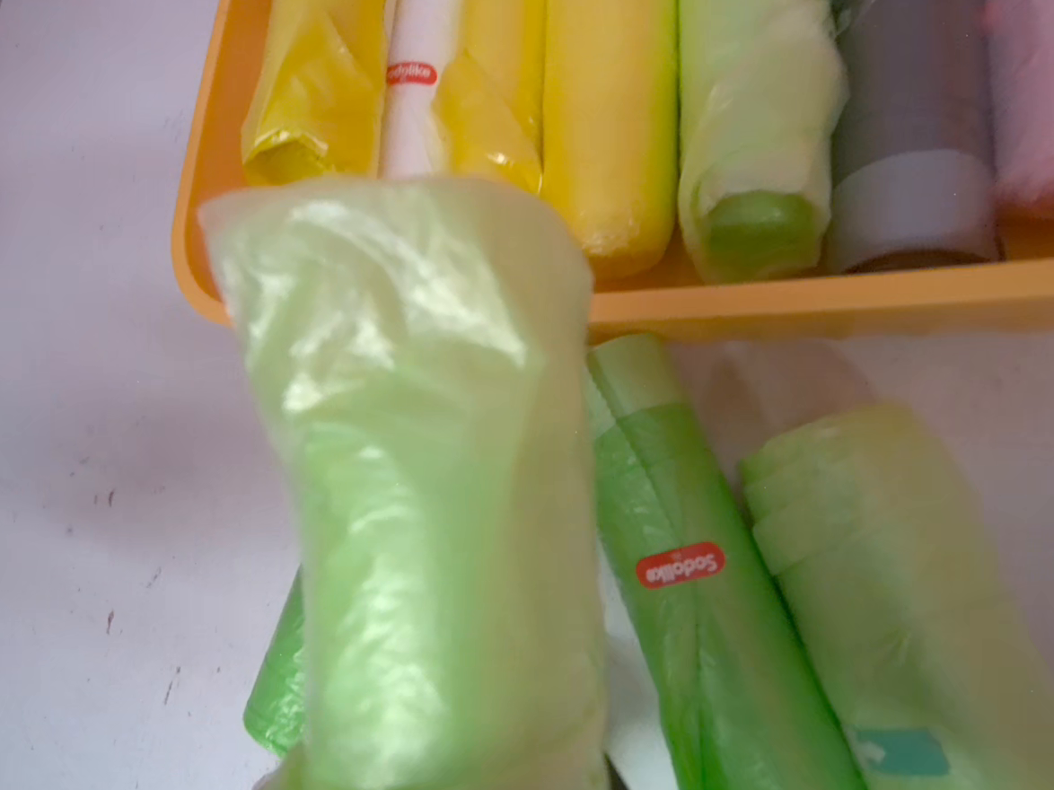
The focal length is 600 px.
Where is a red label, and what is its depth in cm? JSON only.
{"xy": [693, 562], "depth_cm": 18.2}
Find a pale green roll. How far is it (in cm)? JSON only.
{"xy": [759, 57], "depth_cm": 18.8}
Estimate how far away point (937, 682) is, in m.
0.149
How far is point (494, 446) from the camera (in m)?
0.068
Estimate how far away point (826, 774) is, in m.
0.164
